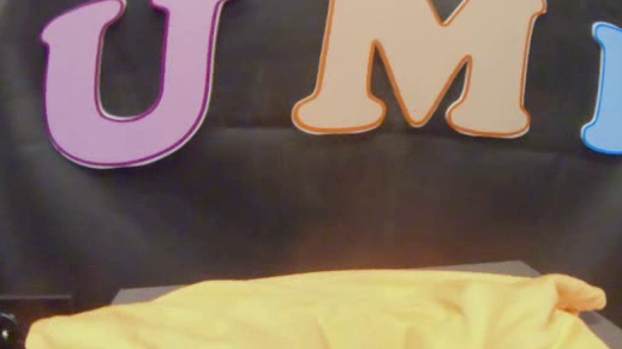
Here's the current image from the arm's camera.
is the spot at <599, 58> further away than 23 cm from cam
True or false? True.
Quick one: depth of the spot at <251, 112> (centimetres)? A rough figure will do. Its depth is about 50 cm.
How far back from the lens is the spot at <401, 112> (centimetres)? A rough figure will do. That's 51 cm.
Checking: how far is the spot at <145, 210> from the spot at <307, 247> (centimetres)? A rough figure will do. Somewhere around 24 cm.
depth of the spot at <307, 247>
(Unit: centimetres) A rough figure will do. Roughly 54 cm from the viewpoint.
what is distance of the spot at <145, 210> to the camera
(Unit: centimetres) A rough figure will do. 51 cm or so.
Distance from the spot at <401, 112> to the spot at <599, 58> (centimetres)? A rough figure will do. It comes to 37 cm.
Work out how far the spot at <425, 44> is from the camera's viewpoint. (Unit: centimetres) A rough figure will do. I'd estimate 48 cm.
